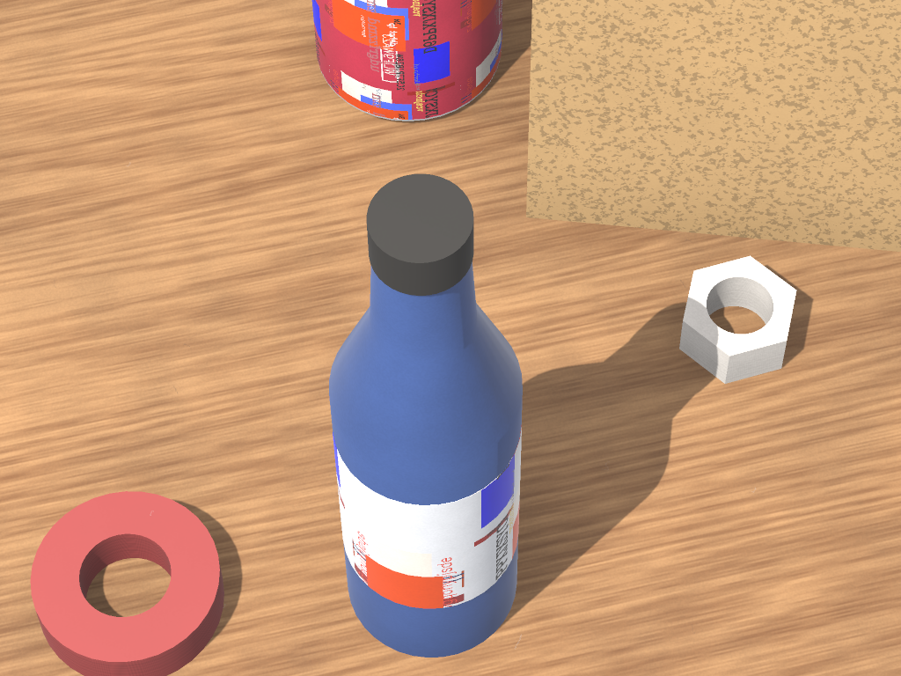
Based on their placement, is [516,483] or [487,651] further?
[487,651]

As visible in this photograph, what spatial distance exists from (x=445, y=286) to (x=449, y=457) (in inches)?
2.98

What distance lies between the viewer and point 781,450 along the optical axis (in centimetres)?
95.9

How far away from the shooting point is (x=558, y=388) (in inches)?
38.30

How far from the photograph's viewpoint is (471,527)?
839 mm

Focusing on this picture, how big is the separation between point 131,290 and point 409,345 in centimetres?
25.7

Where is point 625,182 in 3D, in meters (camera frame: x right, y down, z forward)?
(0.065, -0.058, 0.984)

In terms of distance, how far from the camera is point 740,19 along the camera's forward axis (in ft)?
2.93

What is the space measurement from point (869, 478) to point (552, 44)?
0.641 ft

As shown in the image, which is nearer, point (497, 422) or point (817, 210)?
point (497, 422)

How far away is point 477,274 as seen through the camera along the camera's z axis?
39.33 inches

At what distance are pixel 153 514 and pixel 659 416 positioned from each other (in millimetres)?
188

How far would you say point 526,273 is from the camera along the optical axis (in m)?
1.00

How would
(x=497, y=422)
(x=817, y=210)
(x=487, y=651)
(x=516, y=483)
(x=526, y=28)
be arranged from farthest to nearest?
(x=526, y=28), (x=817, y=210), (x=487, y=651), (x=516, y=483), (x=497, y=422)

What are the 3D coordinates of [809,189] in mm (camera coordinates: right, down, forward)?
(133, -55, 974)

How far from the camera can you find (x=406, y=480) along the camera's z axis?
80.6cm

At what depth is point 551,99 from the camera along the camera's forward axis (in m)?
0.94
